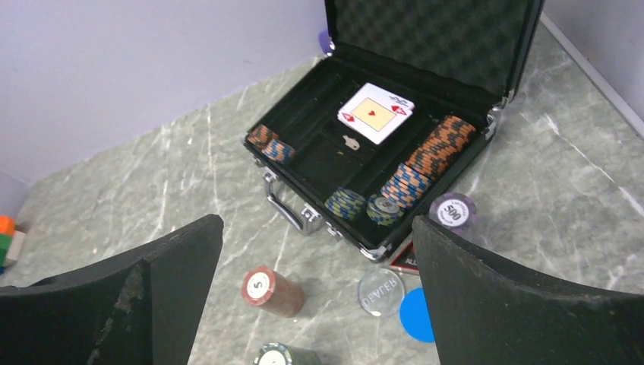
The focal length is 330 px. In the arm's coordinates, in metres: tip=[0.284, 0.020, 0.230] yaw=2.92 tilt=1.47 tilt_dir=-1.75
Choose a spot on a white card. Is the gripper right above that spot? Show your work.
White card: pixel (374, 112)
Going straight down, the gripper lands at: (414, 318)
Error right in the picture ≈ -0.012 m
Error up in the picture ≈ 0.258 m
Picture right, in the arm's axes = (cos(yaw), sin(yaw)) = (cos(2.92), sin(2.92)) = (-0.976, 0.220)
Picture up, in the arm's axes = (-sin(yaw), cos(yaw)) = (-0.220, -0.976)
Move = error right × picture right + error up × picture up = -0.012 × (-0.976, 0.220) + 0.258 × (-0.220, -0.976) = (-0.045, -0.254) m
Goal = tip + move = (0.284, 0.020) + (-0.045, -0.254) = (0.239, -0.234) m
Distance to move = √((-0.045)² + (-0.254)²) = 0.258 m
Lined up (within 0.02 m)? 0.258 ≥ 0.02, so no
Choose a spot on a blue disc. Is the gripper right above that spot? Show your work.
Blue disc: pixel (415, 312)
Going straight down, the gripper lands at: (414, 318)
Error right in the picture ≈ 0.001 m
Error up in the picture ≈ 0.006 m
Picture right, in the arm's axes = (cos(yaw), sin(yaw)) = (cos(2.92), sin(2.92)) = (-0.976, 0.220)
Picture up, in the arm's axes = (-sin(yaw), cos(yaw)) = (-0.220, -0.976)
Move = error right × picture right + error up × picture up = 0.001 × (-0.976, 0.220) + 0.006 × (-0.220, -0.976) = (-0.002, -0.006) m
Goal = tip + move = (0.284, 0.020) + (-0.002, -0.006) = (0.282, 0.014) m
Distance to move = √((-0.002)² + (-0.006)²) = 0.006 m
Lined up (within 0.02 m)? 0.006 < 0.02, so yes
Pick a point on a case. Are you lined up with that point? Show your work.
Case: pixel (437, 49)
Going straight down, the gripper lands at: (414, 318)
Error right in the picture ≈ 0.081 m
Error up in the picture ≈ 0.285 m
Picture right, in the arm's axes = (cos(yaw), sin(yaw)) = (cos(2.92), sin(2.92)) = (-0.976, 0.220)
Picture up, in the arm's axes = (-sin(yaw), cos(yaw)) = (-0.220, -0.976)
Move = error right × picture right + error up × picture up = 0.081 × (-0.976, 0.220) + 0.285 × (-0.220, -0.976) = (-0.142, -0.260) m
Goal = tip + move = (0.284, 0.020) + (-0.142, -0.260) = (0.142, -0.240) m
Distance to move = √((-0.142)² + (-0.260)²) = 0.296 m
Lined up (within 0.02 m)? 0.296 ≥ 0.02, so no
